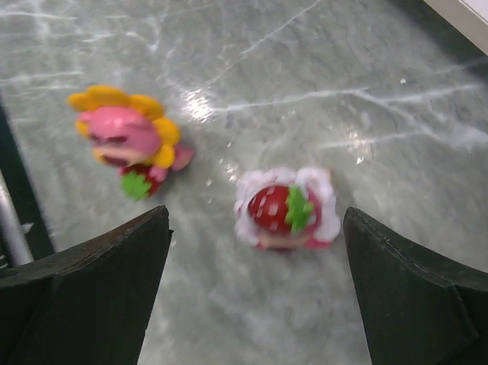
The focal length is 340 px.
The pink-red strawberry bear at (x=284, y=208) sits 0.024 meters from the gripper's fingertips.
